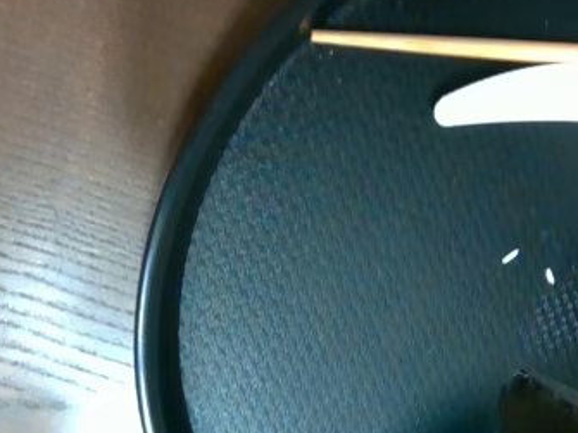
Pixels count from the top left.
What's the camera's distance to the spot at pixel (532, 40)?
0.228 meters
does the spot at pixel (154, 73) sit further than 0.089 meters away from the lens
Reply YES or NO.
YES
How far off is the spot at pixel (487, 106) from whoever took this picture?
0.226 meters
